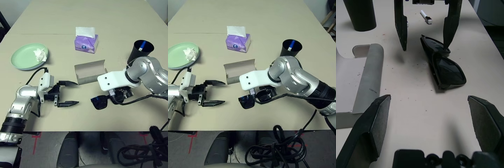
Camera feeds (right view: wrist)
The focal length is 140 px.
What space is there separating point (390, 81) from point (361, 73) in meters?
0.055

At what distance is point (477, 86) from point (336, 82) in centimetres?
21.7

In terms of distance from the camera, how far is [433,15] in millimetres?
447

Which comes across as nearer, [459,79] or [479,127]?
[479,127]

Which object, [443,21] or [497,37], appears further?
[497,37]

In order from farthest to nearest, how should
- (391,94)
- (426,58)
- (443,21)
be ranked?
(443,21) > (426,58) > (391,94)

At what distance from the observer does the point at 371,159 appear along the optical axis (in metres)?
0.081

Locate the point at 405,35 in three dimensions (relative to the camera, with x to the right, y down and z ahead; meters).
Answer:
(-0.022, -0.075, 0.212)

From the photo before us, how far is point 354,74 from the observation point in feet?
0.734

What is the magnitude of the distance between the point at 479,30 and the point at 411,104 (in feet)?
0.954

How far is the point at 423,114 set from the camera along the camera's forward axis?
0.557 feet

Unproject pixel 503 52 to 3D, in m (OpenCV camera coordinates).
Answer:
(1.075, -0.405, 1.800)

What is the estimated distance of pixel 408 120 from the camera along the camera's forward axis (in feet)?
0.535

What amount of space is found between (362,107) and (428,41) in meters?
0.183

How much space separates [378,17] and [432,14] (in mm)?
179

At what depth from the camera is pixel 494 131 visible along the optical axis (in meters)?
0.079

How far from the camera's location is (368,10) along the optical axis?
332 millimetres

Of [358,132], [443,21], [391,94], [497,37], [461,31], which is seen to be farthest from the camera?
[497,37]

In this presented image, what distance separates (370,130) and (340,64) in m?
0.216

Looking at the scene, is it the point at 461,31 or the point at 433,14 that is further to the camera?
the point at 433,14

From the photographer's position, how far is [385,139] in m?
0.146

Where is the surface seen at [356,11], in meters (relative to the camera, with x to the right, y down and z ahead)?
(-0.154, -0.177, 0.325)

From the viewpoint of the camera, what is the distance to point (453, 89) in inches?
7.96
